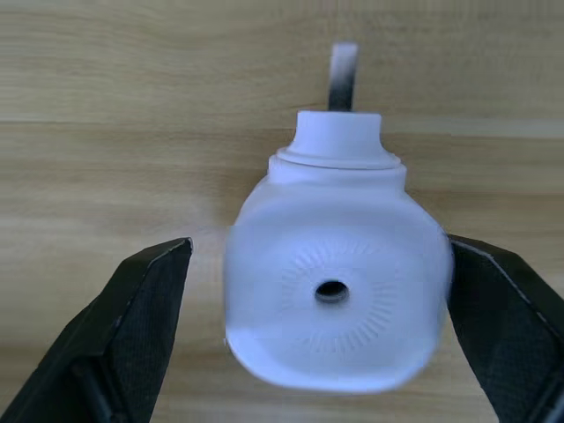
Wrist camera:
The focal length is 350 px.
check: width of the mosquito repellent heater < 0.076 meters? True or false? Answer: True
